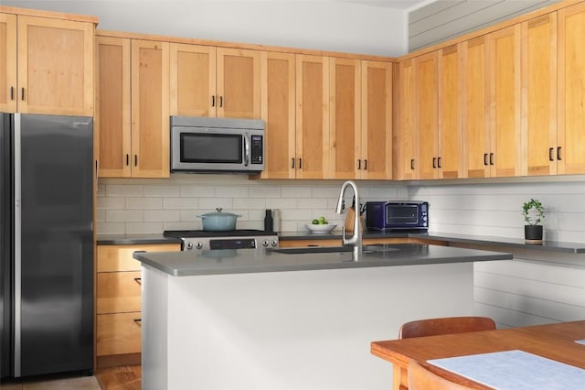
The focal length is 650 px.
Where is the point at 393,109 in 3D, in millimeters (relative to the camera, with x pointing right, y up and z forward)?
(895, 757, 5785)

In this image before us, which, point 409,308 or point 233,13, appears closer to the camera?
point 409,308

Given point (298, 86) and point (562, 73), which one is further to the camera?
point (298, 86)

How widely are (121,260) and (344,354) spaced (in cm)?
203

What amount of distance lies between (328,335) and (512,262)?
2.32 meters

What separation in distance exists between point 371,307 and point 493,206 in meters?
2.30

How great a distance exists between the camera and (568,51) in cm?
411

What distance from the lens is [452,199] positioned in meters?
5.65

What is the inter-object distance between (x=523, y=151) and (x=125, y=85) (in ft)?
9.52

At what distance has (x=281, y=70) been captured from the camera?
5.36 metres

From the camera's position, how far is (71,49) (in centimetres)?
443

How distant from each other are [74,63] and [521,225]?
3.41 m

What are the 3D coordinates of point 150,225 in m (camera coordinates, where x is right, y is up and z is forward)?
(-1.15, -0.25, 5.27)

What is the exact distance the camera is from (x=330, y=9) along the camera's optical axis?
5.92m

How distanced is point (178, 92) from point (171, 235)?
3.61 ft

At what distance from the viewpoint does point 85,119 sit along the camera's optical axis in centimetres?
434

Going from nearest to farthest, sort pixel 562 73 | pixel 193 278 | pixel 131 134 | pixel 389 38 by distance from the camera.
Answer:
pixel 193 278 → pixel 562 73 → pixel 131 134 → pixel 389 38

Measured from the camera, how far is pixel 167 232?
202 inches

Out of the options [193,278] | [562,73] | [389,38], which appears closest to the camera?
[193,278]

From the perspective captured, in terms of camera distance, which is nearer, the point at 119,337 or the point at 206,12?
the point at 119,337

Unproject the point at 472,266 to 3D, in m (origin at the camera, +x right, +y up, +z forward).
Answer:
(1.00, -0.40, 3.62)

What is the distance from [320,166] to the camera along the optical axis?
550cm

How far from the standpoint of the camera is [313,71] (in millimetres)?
5477
